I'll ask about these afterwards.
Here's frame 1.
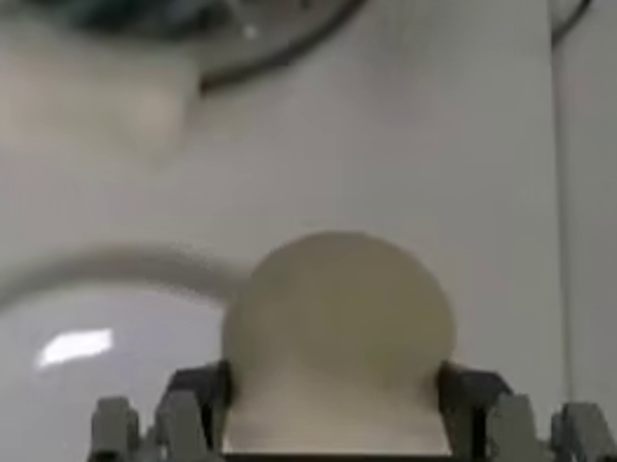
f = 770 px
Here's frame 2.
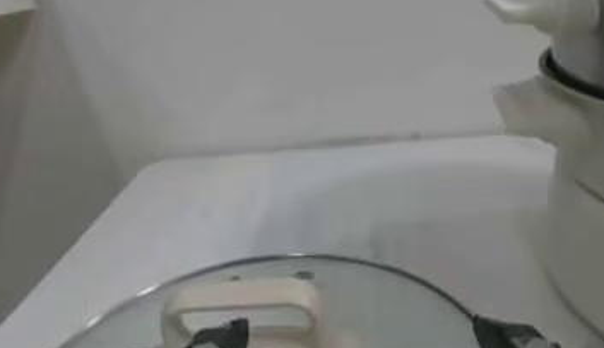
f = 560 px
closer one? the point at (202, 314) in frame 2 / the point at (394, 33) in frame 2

The point at (202, 314) in frame 2.

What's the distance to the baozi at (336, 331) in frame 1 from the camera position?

~9.5 inches.

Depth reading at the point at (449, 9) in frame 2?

~24.5 inches.

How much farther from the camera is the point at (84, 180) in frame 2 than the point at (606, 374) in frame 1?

7.4 inches.

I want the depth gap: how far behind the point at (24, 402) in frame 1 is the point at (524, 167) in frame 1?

~4.6 inches.

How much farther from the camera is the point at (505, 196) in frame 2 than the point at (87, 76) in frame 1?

8.4 inches.

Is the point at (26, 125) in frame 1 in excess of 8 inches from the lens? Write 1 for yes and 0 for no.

1

